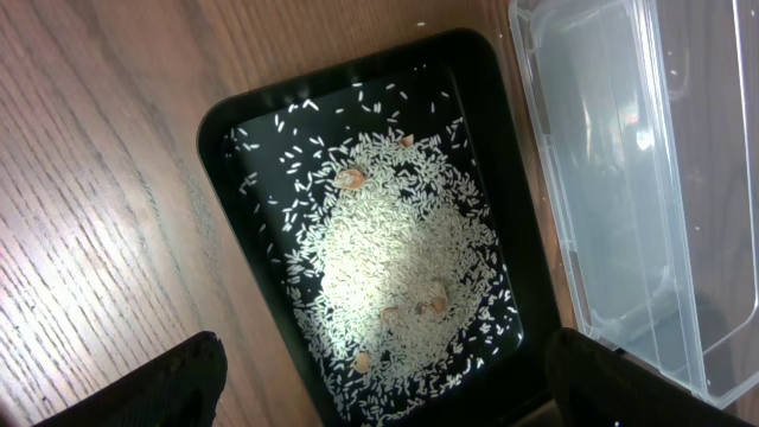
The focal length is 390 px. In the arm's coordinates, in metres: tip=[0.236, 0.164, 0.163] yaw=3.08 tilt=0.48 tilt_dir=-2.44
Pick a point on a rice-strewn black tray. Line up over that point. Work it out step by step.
Rice-strewn black tray: pixel (441, 69)
Going straight down, the gripper lands at: (290, 231)
Error right in the picture ~ 0.109 m
Error up in the picture ~ 0.113 m
Picture right, in the arm's axes = (cos(yaw), sin(yaw)) = (cos(3.08), sin(3.08)) = (-0.998, 0.062)
Picture up, in the arm's axes = (-sin(yaw), cos(yaw)) = (-0.062, -0.998)
Move = error right * picture right + error up * picture up = 0.109 * (-0.998, 0.062) + 0.113 * (-0.062, -0.998) = (-0.116, -0.106) m
Goal = tip + move = (0.236, 0.164) + (-0.116, -0.106) = (0.120, 0.058) m
Distance to move = sqrt((-0.116)**2 + (-0.106)**2) = 0.157 m
Lined up to begin with (within 0.02 m)? 0.157 >= 0.02, so no
